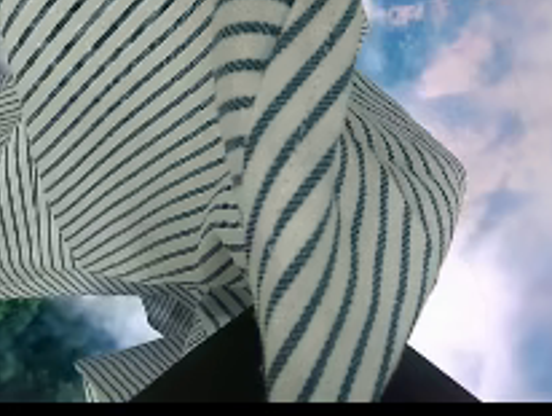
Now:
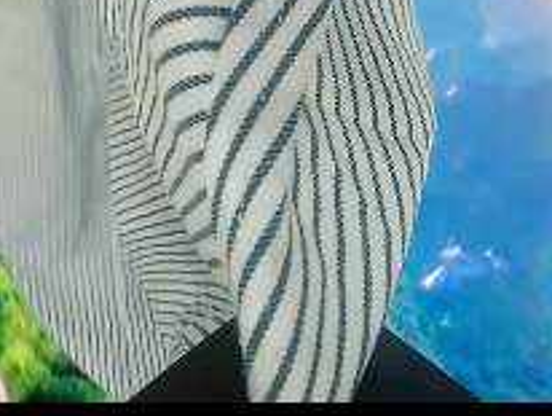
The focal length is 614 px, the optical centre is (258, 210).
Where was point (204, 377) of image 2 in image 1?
on the gripper
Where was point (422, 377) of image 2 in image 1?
on the gripper
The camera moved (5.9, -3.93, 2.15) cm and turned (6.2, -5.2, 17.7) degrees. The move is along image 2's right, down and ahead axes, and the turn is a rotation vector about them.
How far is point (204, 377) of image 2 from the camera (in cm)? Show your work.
Match in image 1: it moves with the camera, so can't triangulate
Estimated depth ≈ 11.0 cm
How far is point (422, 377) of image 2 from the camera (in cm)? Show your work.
Match in image 1: it moves with the camera, so can't triangulate
Estimated depth ≈ 11.4 cm
